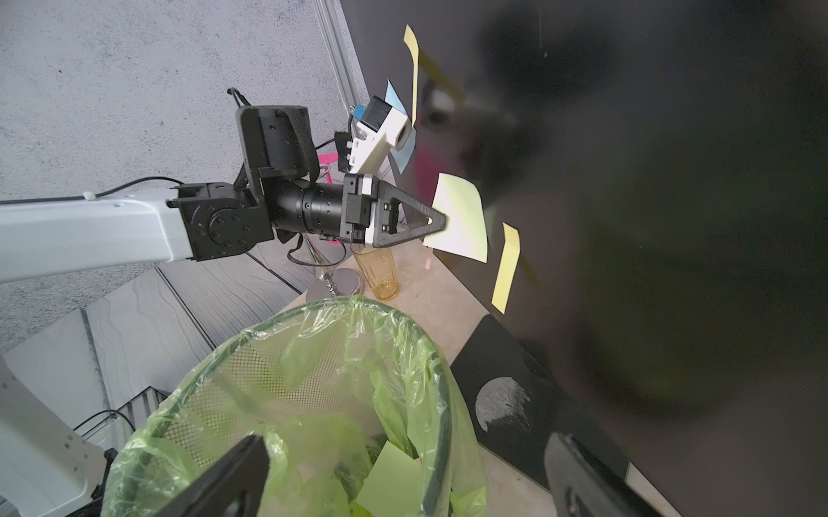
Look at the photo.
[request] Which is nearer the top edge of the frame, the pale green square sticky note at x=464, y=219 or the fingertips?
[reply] The pale green square sticky note at x=464, y=219
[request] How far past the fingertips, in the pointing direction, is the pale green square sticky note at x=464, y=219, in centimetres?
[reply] 21.9
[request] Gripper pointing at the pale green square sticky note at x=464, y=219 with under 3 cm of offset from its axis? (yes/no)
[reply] No
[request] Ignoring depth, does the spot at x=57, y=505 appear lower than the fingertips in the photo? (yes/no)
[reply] Yes
